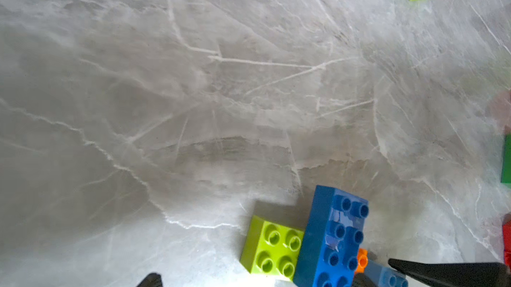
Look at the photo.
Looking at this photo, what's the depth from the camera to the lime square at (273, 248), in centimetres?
15.7 centimetres
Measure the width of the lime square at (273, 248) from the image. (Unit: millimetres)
37 millimetres
